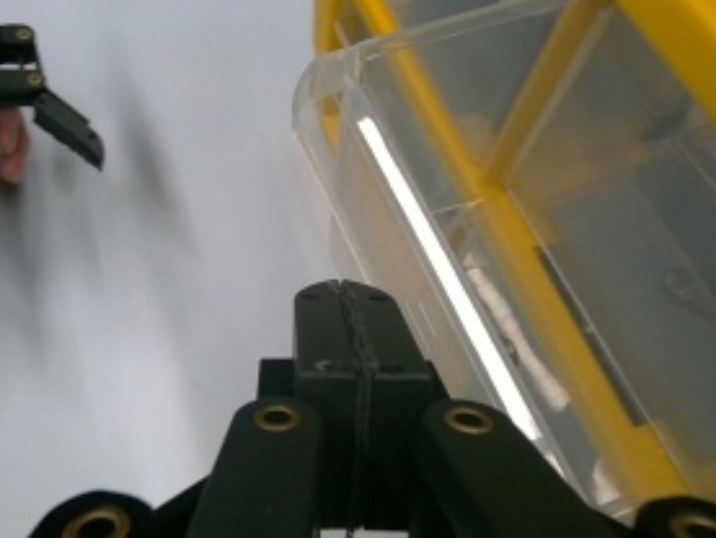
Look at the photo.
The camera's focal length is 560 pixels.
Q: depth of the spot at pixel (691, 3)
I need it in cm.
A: That's 11.0 centimetres.
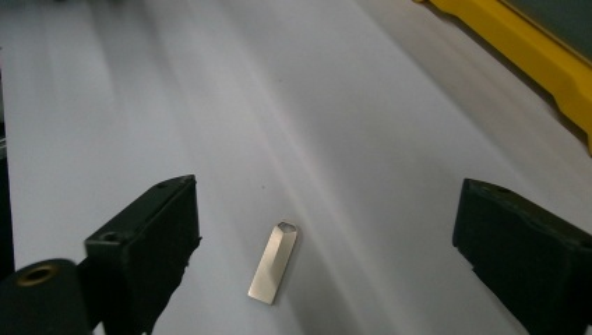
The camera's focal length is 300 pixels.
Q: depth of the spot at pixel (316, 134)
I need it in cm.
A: That's 17.5 centimetres.
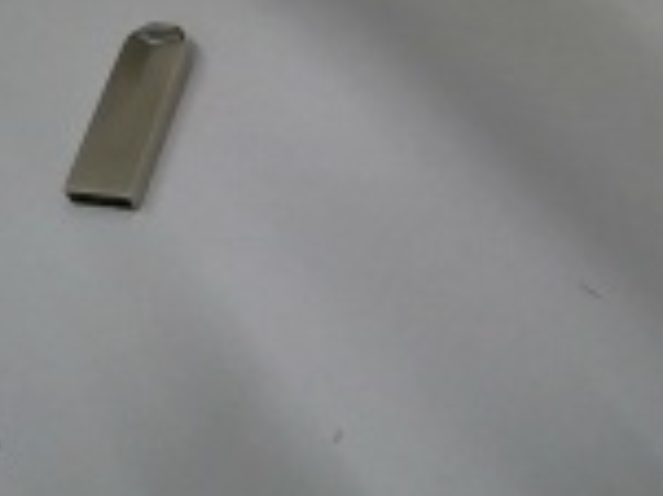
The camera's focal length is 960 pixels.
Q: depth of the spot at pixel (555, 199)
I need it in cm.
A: That's 15.2 centimetres.
